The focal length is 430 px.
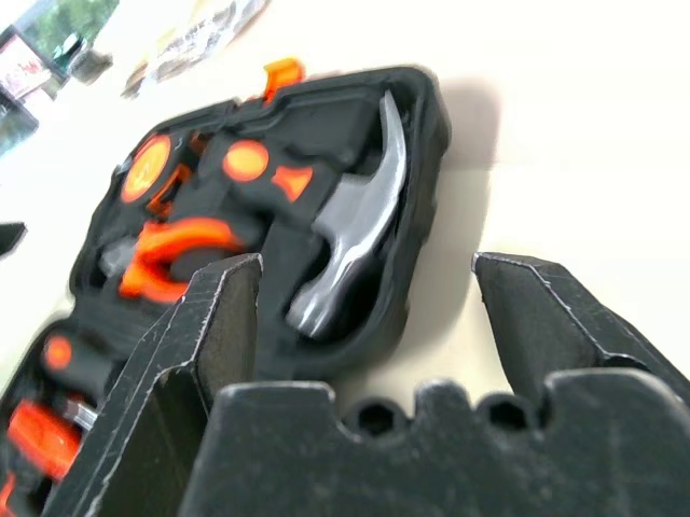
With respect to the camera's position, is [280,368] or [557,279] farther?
[280,368]

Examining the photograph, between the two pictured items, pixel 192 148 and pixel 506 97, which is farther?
pixel 192 148

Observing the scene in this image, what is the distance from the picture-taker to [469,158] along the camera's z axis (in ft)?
0.61

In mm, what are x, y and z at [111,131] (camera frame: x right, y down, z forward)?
(-261, -142, 484)

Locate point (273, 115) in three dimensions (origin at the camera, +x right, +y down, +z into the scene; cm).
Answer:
(-3.6, -7.7, 23.3)

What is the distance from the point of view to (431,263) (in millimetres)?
169

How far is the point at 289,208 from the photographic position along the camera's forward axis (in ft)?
0.63

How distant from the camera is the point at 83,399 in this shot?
0.754 ft

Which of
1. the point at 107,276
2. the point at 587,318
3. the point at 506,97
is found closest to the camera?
the point at 587,318

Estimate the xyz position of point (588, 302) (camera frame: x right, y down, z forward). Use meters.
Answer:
(0.040, 0.007, 0.068)

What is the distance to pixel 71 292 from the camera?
0.896ft

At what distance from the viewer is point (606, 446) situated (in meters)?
0.04

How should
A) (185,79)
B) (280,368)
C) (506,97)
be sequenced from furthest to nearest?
(185,79), (506,97), (280,368)

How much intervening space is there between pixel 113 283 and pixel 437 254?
0.640ft

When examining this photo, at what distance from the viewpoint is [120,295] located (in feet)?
0.81

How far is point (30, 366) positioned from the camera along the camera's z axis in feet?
0.83

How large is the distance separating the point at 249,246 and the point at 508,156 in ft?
0.39

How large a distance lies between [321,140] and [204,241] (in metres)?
0.08

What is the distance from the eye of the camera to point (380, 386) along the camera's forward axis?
15.3 cm

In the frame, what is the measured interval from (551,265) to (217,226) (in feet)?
0.54

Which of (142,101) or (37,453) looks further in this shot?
(142,101)

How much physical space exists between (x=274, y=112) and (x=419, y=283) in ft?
0.42

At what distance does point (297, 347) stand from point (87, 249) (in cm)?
20.7
